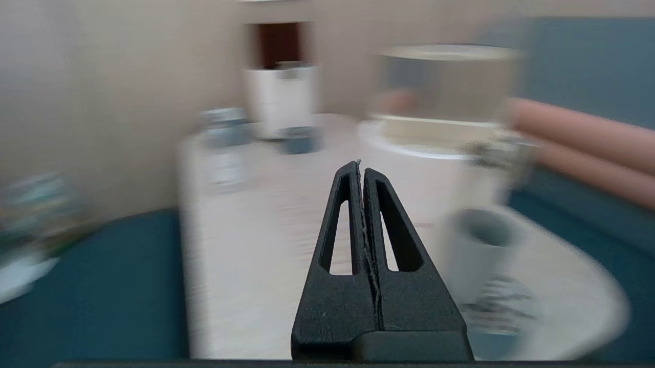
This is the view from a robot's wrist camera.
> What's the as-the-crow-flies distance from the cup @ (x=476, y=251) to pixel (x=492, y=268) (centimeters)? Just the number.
3.9
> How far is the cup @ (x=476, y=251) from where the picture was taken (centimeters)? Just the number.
39.6
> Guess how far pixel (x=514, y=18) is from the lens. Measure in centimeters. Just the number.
128.0
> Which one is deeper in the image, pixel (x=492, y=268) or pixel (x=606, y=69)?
pixel (x=606, y=69)
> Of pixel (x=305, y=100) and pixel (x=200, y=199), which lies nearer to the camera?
pixel (x=200, y=199)
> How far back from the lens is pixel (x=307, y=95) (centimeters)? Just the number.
114.4
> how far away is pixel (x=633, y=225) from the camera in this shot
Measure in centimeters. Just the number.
109.6
